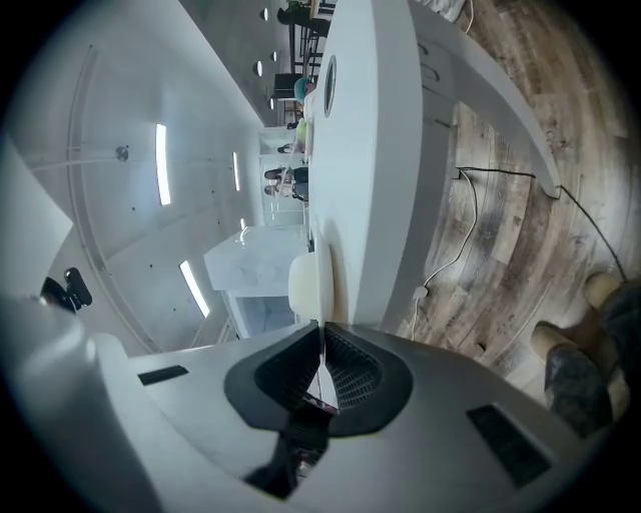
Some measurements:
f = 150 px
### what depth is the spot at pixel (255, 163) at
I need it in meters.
about 5.085 meters

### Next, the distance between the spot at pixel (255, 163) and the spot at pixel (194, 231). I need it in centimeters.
about 344.8 centimeters

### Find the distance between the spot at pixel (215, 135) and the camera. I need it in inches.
about 142.2 inches

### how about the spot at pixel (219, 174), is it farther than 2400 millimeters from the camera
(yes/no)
yes

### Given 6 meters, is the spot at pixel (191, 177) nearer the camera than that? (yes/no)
yes

